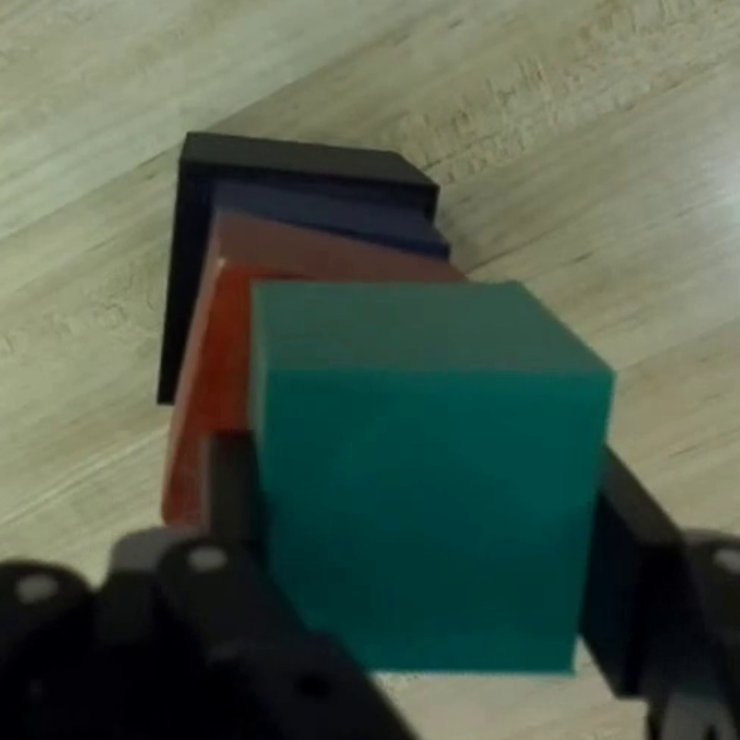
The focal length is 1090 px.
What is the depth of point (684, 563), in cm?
12.5
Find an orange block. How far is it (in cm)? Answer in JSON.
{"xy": [258, 249], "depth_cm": 19.6}
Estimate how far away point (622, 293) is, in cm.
34.6
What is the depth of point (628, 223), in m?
0.339
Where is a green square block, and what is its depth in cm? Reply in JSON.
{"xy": [430, 394], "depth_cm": 14.0}
